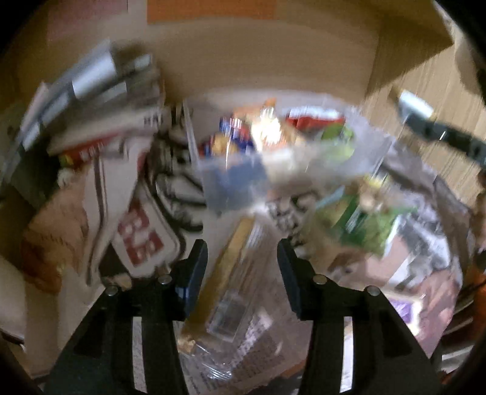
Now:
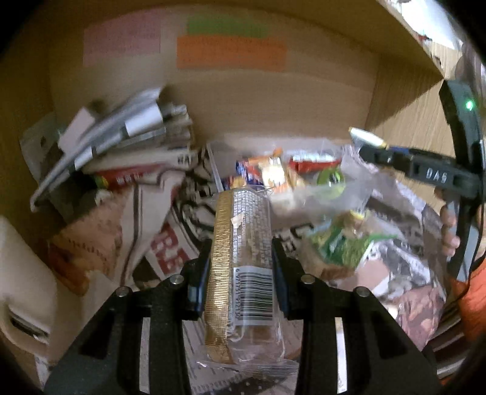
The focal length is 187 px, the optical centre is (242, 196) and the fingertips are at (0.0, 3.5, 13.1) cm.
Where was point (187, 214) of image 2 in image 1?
[161, 188]
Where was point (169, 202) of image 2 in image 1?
[135, 174]
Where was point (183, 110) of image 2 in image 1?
[150, 62]
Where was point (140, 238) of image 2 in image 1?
[106, 222]
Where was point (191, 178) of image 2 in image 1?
[166, 142]
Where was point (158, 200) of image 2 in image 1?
[122, 174]
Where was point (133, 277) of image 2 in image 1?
[99, 270]
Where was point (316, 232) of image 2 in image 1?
[325, 205]
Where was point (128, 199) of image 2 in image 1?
[88, 176]
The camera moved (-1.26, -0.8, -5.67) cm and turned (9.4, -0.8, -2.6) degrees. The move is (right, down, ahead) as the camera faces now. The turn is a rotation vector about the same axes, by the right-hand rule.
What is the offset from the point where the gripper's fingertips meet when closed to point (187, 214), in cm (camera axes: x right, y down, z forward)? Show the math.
In image 1: (161, 188)
Lens distortion: too large to triangulate
Estimated depth: about 26.0 cm
Right of the camera: about -7.8 cm
Down from the camera: about 2.7 cm
From the fingertips = (right, down, depth) - fingertips = (-7.8, 2.7, 26.0) - (0.0, 3.5, 13.1) = (-7.8, -0.8, 12.9) cm
Is that point where the fingertips would close? no
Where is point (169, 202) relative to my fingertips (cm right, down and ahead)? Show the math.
In image 1: (135, 174)
Lens distortion: too large to triangulate
Estimated depth: about 23.1 cm
Right of the camera: about -9.5 cm
Down from the camera: about 0.8 cm
From the fingertips = (right, down, depth) - fingertips = (-9.5, 0.8, 23.1) - (0.0, 3.5, 13.1) = (-9.5, -2.7, 10.0) cm
Is that point where the fingertips would close? no
